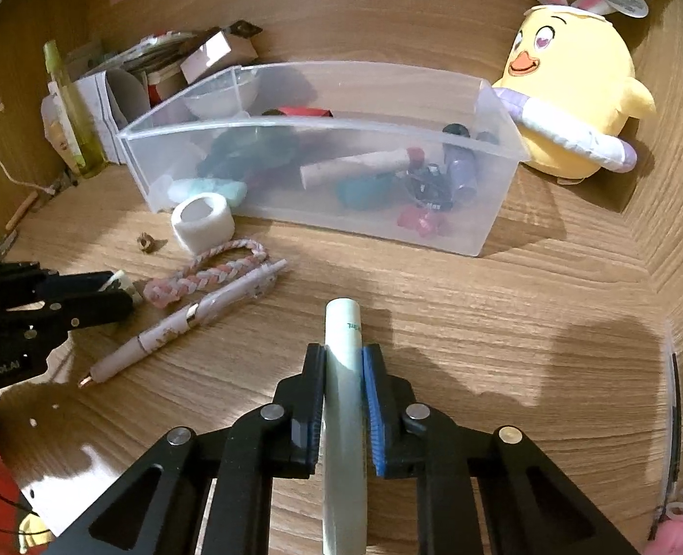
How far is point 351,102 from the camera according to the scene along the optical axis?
257 mm

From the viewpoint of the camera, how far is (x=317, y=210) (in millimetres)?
177

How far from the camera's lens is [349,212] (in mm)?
172

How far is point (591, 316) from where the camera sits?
138mm

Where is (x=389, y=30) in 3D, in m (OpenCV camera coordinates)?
(0.057, -0.289, 0.263)

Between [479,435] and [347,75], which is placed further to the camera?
[347,75]

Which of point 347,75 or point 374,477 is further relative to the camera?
point 347,75

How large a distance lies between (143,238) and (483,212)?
0.22m

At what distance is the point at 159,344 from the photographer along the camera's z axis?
0.439 feet

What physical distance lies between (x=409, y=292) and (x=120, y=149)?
370 millimetres

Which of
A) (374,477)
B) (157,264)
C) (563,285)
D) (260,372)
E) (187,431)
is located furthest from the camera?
(157,264)

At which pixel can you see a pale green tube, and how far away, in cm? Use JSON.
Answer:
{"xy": [342, 468], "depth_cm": 8.8}

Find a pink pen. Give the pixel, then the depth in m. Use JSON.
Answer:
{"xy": [184, 321], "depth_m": 0.139}

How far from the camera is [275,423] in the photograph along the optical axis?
0.07 meters

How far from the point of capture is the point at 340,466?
0.09 meters

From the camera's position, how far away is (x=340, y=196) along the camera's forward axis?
6.46 inches

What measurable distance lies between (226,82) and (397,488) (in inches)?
13.84

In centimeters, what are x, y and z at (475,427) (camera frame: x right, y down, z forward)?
(5.8, 6.4, 11.0)

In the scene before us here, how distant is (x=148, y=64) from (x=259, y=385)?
0.37 metres

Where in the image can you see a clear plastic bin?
(461, 220)
